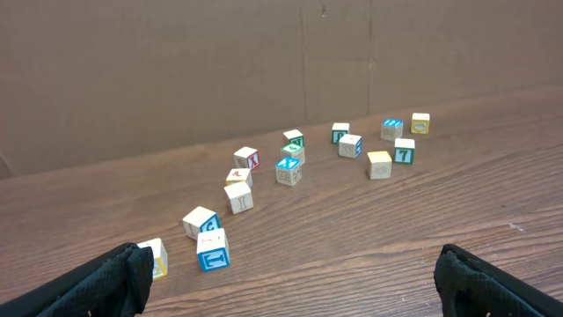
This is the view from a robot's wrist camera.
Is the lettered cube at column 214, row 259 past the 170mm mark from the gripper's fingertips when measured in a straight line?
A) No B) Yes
B
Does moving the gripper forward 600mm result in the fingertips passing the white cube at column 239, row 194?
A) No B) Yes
B
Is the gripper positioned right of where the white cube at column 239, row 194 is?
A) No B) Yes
B
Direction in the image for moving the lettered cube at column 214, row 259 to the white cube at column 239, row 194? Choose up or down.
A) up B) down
A
